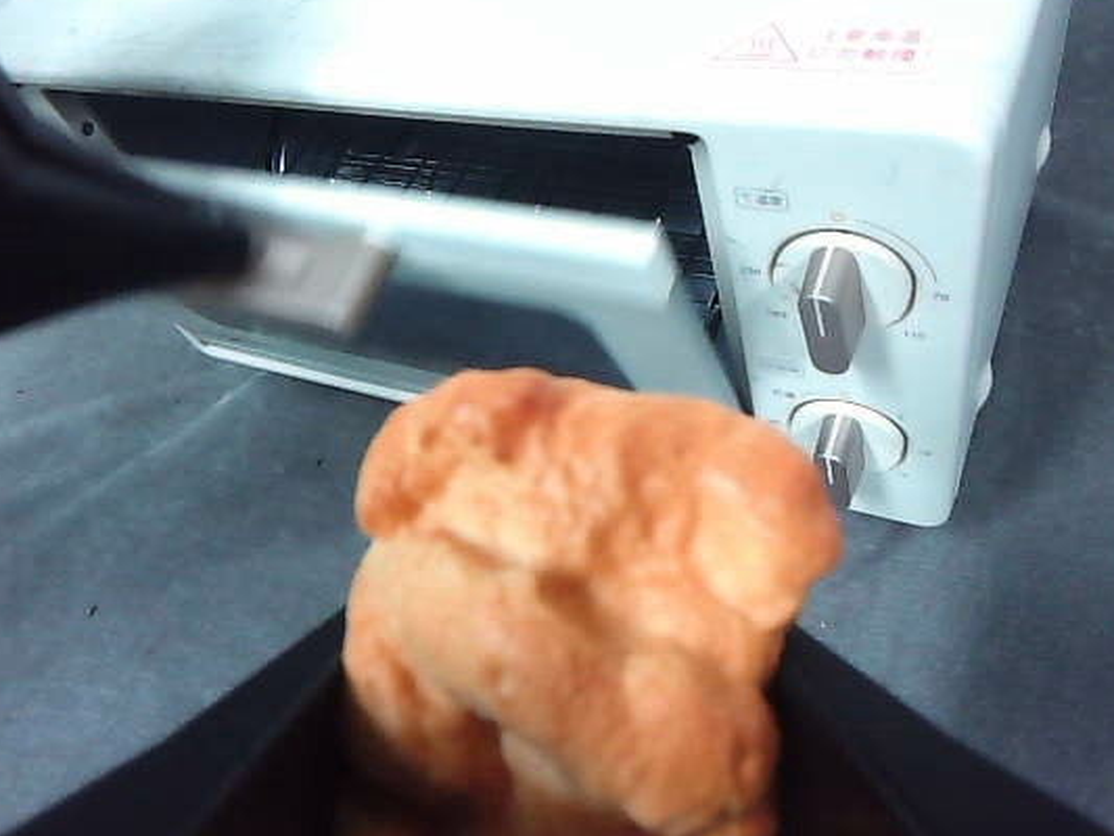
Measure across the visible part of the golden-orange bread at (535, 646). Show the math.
True size ~ 4.6 cm
Opposite edges: (347, 628), (776, 670)
Size in the image = sqrt((776 - 347)**2 + (670 - 628)**2) = 431 px
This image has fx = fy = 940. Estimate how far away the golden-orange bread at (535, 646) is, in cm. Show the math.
Distance from the camera = focal length * true size / size in the image = 940 * 4.6 / 431 = 10.0 cm
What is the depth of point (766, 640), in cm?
9.9
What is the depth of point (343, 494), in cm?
44.9
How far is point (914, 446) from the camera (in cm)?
29.2
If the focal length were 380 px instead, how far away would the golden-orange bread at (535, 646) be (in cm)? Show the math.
Distance from the camera = focal length * true size / size in the image = 380 * 4.6 / 431 = 4.1 cm
